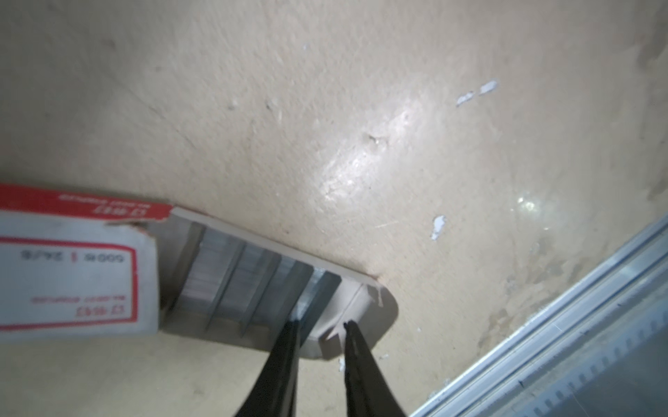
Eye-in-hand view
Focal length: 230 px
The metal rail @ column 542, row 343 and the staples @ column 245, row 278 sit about 20.3 cm from each other.
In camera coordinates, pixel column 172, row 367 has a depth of 9.6 cm.
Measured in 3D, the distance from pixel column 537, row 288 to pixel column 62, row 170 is 21.5 cm.
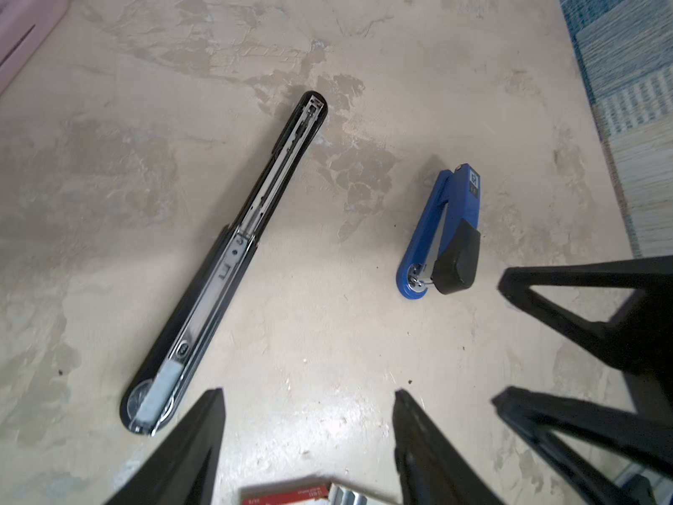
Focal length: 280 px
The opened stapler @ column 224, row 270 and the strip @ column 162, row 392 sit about 8.5 cm from each other.
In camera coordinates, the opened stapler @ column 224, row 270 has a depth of 20.7 cm.
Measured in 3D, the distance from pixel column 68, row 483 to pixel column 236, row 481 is 10.9 cm.
